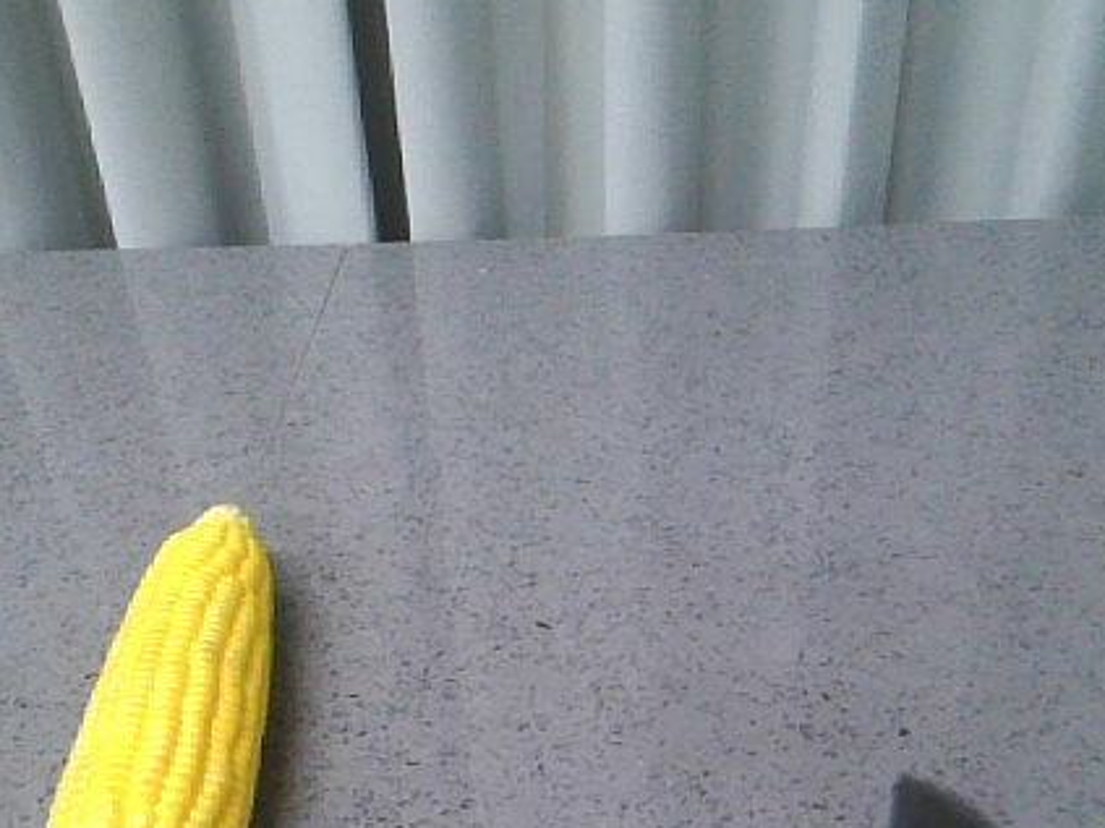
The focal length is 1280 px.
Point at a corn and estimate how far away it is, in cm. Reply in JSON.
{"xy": [163, 761], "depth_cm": 33.9}
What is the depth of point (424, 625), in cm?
45.4
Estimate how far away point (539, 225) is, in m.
0.760
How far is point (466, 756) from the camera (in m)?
0.399
